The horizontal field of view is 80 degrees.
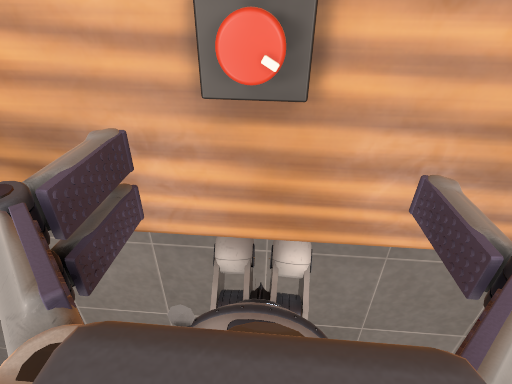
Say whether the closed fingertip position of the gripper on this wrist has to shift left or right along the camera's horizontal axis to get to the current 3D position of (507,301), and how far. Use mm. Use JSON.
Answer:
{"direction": "right", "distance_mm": 52}

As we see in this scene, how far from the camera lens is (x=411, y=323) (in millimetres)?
1792

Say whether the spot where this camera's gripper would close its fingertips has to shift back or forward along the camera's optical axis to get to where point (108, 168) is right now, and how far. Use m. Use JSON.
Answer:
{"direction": "back", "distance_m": 0.021}

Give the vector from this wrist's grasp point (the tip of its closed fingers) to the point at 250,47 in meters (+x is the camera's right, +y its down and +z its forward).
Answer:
(-0.011, -0.092, 0.069)

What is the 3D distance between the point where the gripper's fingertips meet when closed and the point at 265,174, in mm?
194

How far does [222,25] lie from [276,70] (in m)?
0.045

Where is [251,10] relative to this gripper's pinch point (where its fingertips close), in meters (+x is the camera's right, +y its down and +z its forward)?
(-0.010, -0.110, 0.058)

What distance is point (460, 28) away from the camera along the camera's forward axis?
0.239m

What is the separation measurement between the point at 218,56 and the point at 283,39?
4.5 centimetres

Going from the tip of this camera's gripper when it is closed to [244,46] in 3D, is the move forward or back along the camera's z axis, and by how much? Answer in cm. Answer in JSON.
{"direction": "forward", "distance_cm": 6.9}

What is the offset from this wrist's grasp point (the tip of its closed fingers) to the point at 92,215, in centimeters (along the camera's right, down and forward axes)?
(-6.9, 1.2, -1.6)

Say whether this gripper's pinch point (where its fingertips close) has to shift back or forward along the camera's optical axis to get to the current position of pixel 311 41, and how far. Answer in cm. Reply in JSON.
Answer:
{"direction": "forward", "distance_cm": 9.5}

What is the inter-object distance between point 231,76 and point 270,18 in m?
0.044

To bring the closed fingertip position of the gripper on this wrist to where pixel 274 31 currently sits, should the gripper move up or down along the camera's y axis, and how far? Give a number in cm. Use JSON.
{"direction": "up", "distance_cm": 10.0}

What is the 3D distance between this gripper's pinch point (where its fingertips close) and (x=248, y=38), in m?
0.118

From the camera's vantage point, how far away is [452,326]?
1.778 meters

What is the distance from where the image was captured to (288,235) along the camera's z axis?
1.215ft

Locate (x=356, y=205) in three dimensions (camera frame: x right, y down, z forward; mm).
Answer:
(112, 15, 339)

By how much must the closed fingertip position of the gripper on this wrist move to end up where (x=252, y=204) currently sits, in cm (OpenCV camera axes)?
(-1.1, 1.8, 21.6)

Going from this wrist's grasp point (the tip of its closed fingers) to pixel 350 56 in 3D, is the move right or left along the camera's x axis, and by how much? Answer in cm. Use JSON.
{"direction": "right", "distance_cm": 7.2}
